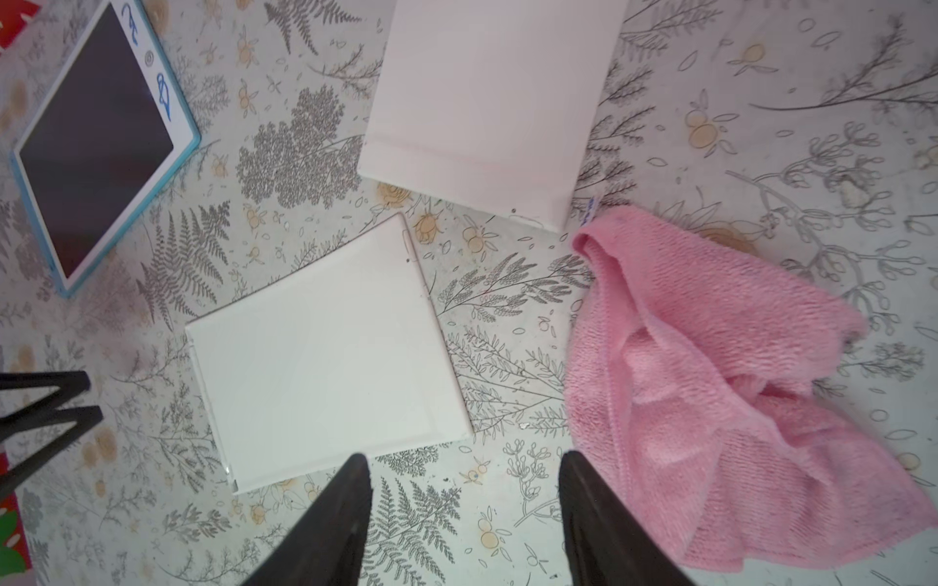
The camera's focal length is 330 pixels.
In the end effector frame, what up/down move lines me up with the blue-framed tablet at <96, 142>?
up: 67 mm

Tell me whether the blue-framed tablet at <96, 142> is left or right of the end effector.
left

How far past the fingertips, in the pointing direction, is the blue-framed tablet at <96, 142>?
246 mm

Exercise: find the lateral displacement from the fingertips to the white drawing tablet at <324, 366>.
left: 106 mm

